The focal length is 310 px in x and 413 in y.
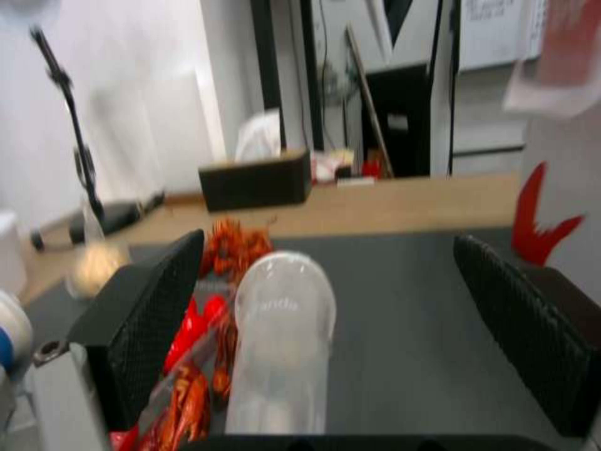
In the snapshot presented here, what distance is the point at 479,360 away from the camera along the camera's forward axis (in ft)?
0.893

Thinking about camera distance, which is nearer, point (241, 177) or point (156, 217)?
point (241, 177)

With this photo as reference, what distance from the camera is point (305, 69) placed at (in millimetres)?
1213

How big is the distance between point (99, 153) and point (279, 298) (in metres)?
0.865

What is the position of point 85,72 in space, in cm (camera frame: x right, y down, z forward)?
(-58.3, -30.7, 80.9)

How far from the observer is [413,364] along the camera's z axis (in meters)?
0.283

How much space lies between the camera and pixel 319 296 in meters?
0.268

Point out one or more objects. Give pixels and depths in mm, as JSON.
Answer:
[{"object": "cup", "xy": [282, 350], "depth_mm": 222}]

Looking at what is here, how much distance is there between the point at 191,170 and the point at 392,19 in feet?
2.687

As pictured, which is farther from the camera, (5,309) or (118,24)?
(118,24)

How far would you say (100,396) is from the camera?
73 millimetres

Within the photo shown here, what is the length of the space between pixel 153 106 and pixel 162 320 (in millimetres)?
774

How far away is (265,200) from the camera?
65.1 centimetres

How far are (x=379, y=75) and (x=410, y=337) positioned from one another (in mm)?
2471

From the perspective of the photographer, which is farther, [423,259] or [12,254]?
[12,254]

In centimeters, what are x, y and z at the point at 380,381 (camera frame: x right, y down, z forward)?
(7.0, 10.6, 27.5)

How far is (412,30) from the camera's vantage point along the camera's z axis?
2.364 metres

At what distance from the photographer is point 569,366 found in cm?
7.2
